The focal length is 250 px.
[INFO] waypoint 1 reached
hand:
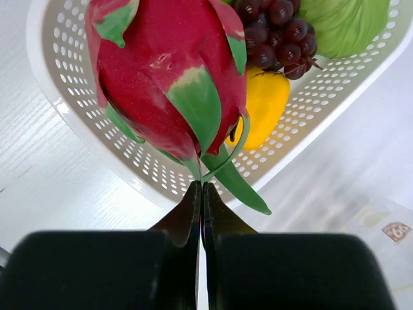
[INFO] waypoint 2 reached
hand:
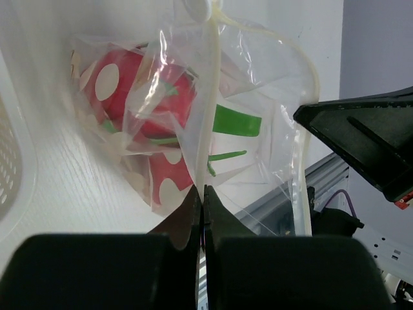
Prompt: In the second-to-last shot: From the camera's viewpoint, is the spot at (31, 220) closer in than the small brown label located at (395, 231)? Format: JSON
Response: {"estimate": true}

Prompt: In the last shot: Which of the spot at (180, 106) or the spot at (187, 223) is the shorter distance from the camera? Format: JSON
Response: {"estimate": "spot at (187, 223)"}

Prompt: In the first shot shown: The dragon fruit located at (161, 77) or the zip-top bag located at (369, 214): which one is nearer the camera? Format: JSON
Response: {"estimate": "dragon fruit"}

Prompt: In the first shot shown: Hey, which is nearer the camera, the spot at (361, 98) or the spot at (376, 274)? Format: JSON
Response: {"estimate": "spot at (376, 274)"}

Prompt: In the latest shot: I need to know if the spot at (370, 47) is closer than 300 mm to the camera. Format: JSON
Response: {"estimate": false}

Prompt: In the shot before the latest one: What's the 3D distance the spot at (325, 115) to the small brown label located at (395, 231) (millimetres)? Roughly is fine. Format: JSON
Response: {"estimate_mm": 320}

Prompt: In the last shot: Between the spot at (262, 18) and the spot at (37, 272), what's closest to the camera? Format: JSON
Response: {"estimate": "spot at (37, 272)"}

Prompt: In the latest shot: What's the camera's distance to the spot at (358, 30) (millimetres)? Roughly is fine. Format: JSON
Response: {"estimate_mm": 625}

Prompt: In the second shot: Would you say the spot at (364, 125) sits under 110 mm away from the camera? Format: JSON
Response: {"estimate": false}

